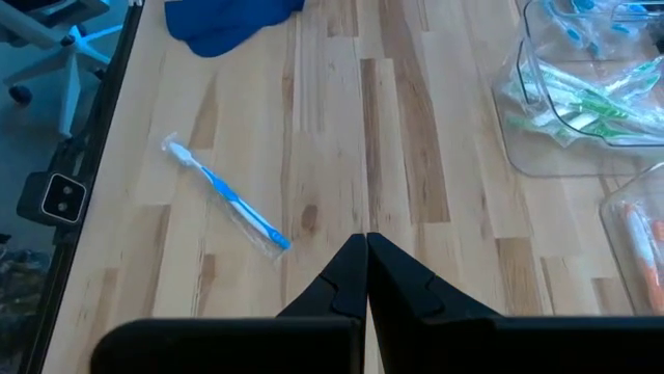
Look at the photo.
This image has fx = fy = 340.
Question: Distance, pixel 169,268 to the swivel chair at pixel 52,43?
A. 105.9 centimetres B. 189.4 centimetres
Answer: A.

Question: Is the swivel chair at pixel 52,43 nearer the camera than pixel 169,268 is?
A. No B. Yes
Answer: A.

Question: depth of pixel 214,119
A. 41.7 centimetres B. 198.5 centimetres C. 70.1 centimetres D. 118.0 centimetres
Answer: A.

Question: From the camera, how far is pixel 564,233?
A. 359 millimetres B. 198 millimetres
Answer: A.

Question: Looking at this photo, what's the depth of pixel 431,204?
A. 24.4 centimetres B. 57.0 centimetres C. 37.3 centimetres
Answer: C.

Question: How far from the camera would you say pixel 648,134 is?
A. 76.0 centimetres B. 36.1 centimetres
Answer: B.

